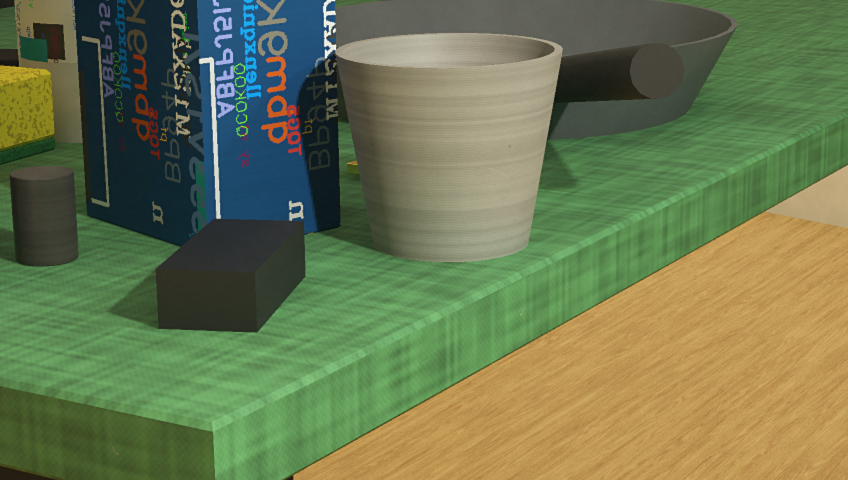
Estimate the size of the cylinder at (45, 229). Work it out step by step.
Physical size ≈ 3.8 cm
Edges: (41, 166), (48, 265)
Size in the image = √((48 - 41)² + (265 - 166)²) = 99 px
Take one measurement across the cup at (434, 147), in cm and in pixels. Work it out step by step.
Physical size ≈ 7.2 cm
Edges: (354, 147), (544, 147)
Size in the image = 544 - 354 = 190 px
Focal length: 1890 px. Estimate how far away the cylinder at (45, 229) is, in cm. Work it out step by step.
Depth = focal length × physical size / size in the image = 1890 × 3.8 / 99 = 72.5 cm
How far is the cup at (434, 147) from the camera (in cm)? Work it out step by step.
Depth = focal length × physical size / size in the image = 1890 × 7.2 / 190 = 71.6 cm
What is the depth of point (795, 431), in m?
3.185
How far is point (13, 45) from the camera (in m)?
1.259
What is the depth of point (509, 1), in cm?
112.4
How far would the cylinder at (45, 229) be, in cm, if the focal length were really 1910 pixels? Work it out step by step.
Depth = focal length × physical size / size in the image = 1910 × 3.8 / 99 = 73.3 cm
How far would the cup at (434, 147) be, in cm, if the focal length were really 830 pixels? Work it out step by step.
Depth = focal length × physical size / size in the image = 830 × 7.2 / 190 = 31.5 cm
